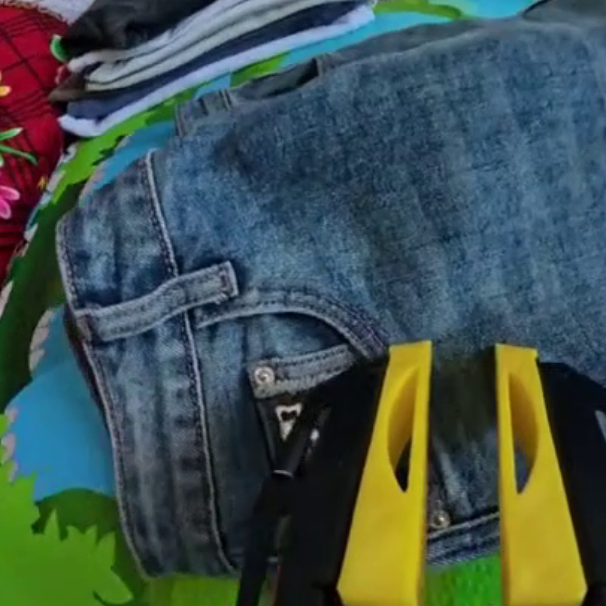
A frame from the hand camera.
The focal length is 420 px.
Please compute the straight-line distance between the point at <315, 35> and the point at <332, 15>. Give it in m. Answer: 0.033
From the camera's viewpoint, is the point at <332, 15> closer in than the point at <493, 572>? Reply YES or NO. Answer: NO
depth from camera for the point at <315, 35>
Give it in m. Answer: 0.517
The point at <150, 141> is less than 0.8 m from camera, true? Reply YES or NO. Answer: YES
